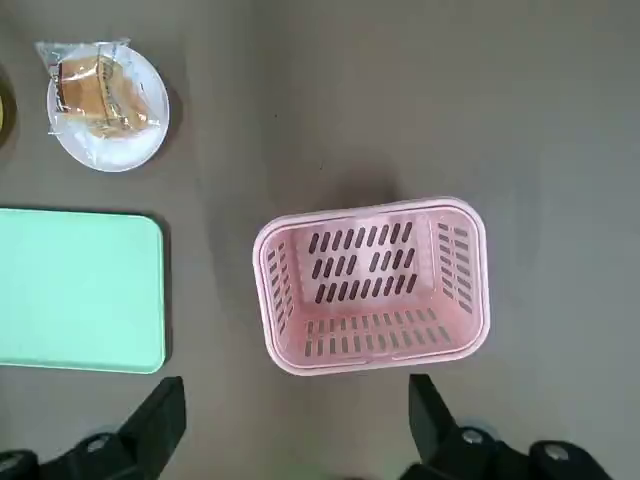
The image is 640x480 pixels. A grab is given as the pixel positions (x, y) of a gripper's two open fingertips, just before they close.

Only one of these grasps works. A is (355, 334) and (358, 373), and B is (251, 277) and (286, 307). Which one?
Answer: A

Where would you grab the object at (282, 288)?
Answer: [[351, 190], [357, 233]]

